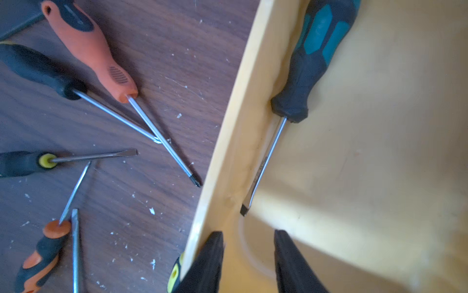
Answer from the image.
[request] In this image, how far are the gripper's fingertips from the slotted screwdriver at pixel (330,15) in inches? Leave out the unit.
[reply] 5.3
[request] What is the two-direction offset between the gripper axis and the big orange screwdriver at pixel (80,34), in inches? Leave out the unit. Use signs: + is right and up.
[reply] -5.4, 4.1
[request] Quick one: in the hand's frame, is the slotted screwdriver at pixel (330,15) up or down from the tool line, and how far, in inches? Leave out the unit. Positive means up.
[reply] 4.3
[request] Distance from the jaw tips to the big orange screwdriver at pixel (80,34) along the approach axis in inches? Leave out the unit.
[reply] 3.7
